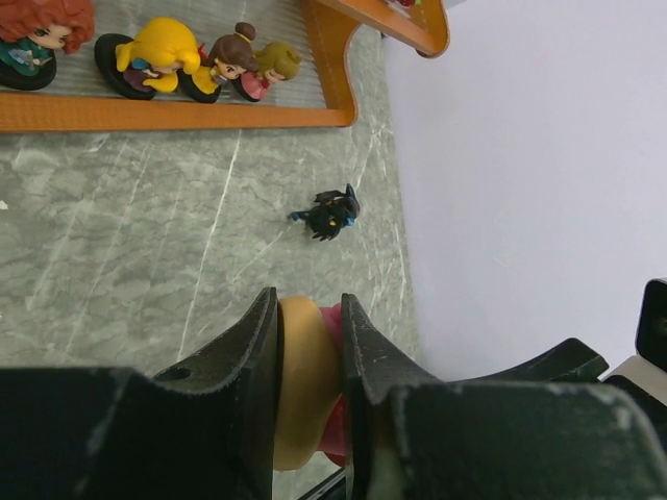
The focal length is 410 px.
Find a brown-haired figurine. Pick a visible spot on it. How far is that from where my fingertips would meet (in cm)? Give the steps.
Where the fingertips would meet: pixel (315, 301), depth ≈ 14.9 cm
Brown-haired figurine: pixel (230, 57), depth ≈ 30.6 cm
Forward = object depth - fingertip depth = 30.6 - 14.9 = 15.7 cm
Right of the fingertips ≈ -7.0 cm
Down from the fingertips ≈ -16.5 cm
Straight-line distance = √(forward² + right² + down²) = √(15.7² + (-7.0)² + (-16.5)²) = 23.8 cm
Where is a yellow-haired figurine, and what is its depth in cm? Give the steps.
Pixel: (140, 67)
Edge pixels: (102, 74), (198, 43)
Size in the image = √((198 - 102)² + (74 - 43)²) = 101 px
Real size ≈ 6.7 cm
Distance from the camera = focal length · real size / size in the image = 410 · 6.7 / 101 = 27.2 cm
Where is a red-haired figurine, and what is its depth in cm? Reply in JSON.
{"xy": [35, 26], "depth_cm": 19.6}
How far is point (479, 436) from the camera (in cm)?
3.1
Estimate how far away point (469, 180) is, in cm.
71.8
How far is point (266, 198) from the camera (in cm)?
41.9
